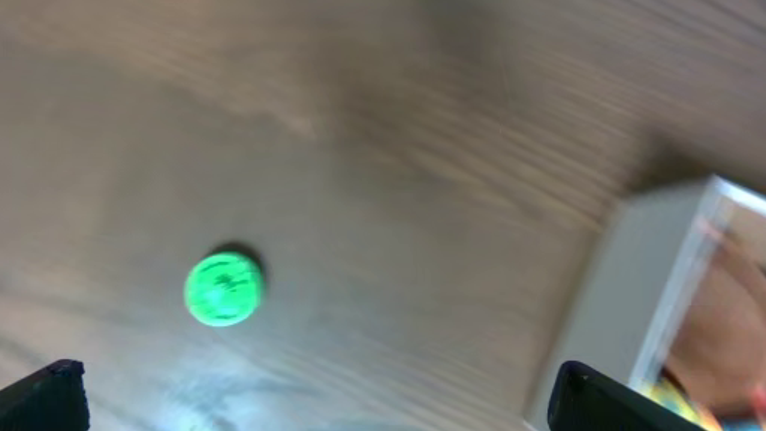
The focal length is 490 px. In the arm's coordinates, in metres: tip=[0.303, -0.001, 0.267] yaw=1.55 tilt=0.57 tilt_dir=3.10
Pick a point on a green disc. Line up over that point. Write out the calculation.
Green disc: pixel (223, 283)
Going straight down, the gripper lands at: (304, 301)
Offset right in the image ≈ -0.059 m
Offset up in the image ≈ 0.014 m
Image right, in the arm's axes = (cos(yaw), sin(yaw)) = (cos(1.55), sin(1.55)) = (0.021, 1.000)
Image up, in the arm's axes = (-sin(yaw), cos(yaw)) = (-1.000, 0.021)
Move = offset right × image right + offset up × image up = -0.059 × (0.021, 1.000) + 0.014 × (-1.000, 0.021) = (-0.015, -0.059) m
Goal = tip + move = (0.303, -0.001) + (-0.015, -0.059) = (0.288, -0.060) m
Distance to move = √((-0.015)² + (-0.059)²) = 0.061 m
Lined up before the move (within 0.02 m)? 0.061 ≥ 0.02, so no
